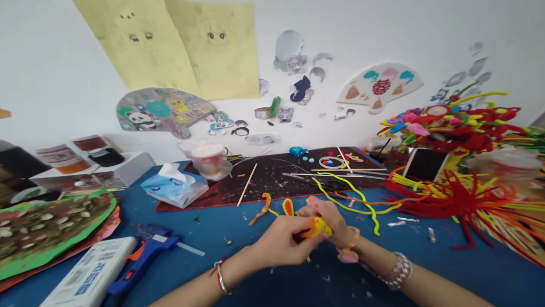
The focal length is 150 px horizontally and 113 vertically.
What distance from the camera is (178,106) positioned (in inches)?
19.94

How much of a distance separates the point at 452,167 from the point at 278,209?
2.208 ft

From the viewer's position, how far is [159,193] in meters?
0.41

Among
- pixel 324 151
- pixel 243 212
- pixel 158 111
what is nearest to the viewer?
pixel 243 212

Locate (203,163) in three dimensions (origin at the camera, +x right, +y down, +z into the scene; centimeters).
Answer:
(-19.7, 3.7, 43.9)

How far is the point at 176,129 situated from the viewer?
1.852 ft

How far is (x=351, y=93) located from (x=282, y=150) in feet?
1.28

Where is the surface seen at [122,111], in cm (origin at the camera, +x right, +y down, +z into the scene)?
(-50.3, -18.5, 50.3)

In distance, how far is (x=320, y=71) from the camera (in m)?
0.49

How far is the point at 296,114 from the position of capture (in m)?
0.59

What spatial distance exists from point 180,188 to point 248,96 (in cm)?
42.7

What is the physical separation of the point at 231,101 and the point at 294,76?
9.48 inches

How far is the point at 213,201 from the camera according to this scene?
16.29 inches

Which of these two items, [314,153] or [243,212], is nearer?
[243,212]

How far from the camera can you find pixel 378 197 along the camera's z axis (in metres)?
0.41

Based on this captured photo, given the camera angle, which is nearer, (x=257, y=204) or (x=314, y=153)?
(x=257, y=204)

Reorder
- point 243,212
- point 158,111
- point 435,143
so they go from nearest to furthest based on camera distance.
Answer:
1. point 243,212
2. point 435,143
3. point 158,111

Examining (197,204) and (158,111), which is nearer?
(197,204)

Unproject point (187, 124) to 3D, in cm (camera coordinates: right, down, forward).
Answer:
(-31.2, -14.4, 55.6)

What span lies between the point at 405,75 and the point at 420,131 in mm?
350

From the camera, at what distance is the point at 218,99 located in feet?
1.69

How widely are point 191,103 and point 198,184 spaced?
35.3 centimetres

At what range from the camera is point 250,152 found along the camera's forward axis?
0.67m
